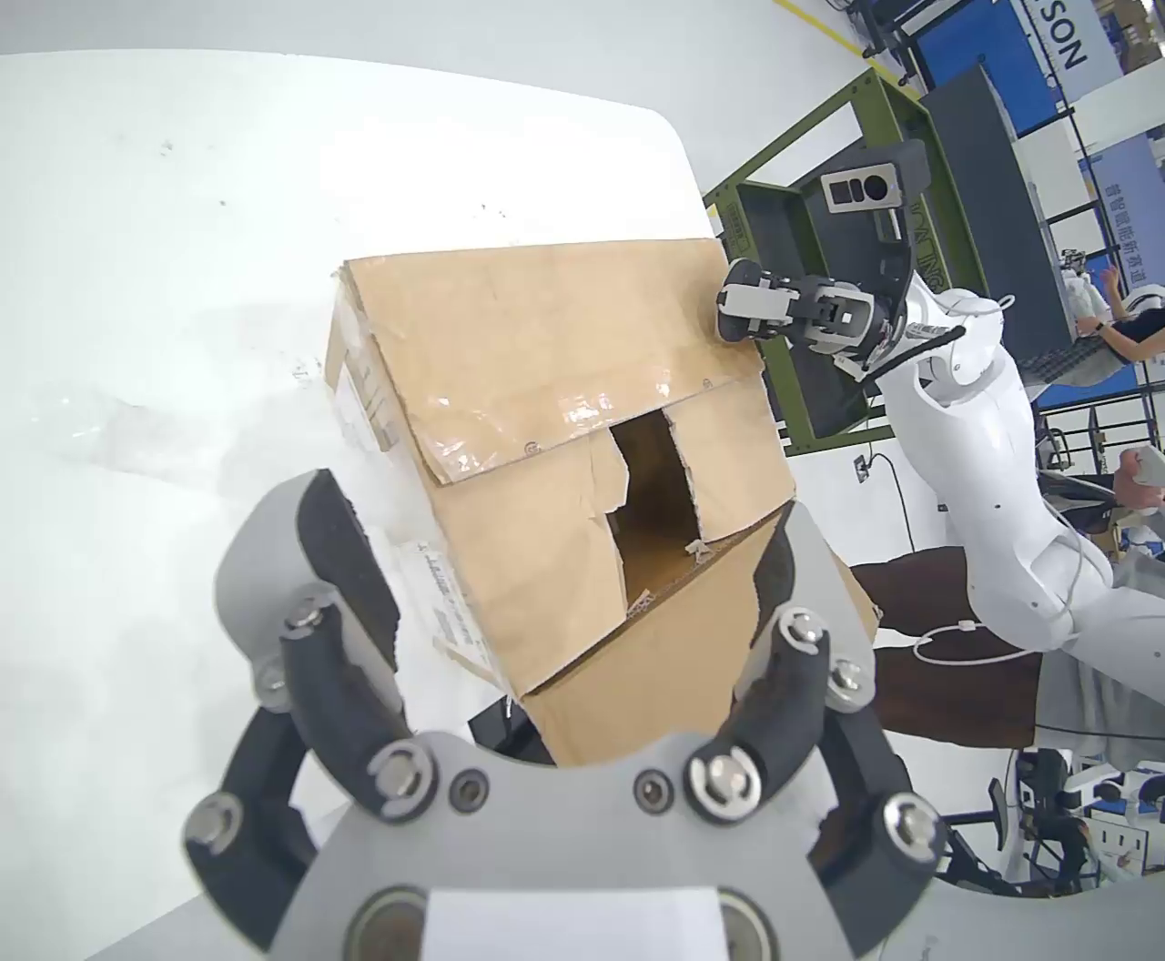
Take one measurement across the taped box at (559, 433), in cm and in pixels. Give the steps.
Actual size ≈ 27.1 cm
Edges: (549, 247), (574, 697)
Size in pixels = √((574 - 549)² + (697 - 247)²) = 451 px
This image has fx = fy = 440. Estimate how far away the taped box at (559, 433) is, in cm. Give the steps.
Distance from the camera = focal length × actual size / size in pixels = 440 × 27.1 / 451 = 26.4 cm
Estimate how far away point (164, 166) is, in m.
0.291
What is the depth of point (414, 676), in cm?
35.1
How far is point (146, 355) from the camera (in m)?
0.279
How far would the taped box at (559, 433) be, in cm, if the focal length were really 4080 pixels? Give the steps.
Distance from the camera = focal length × actual size / size in pixels = 4080 × 27.1 / 451 = 245.2 cm
